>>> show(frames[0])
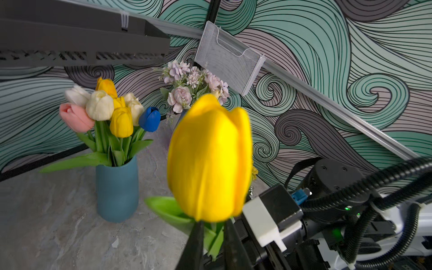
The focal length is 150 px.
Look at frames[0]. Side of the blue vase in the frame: left.
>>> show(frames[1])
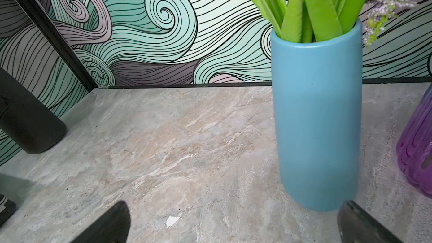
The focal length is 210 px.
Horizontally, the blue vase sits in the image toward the right.
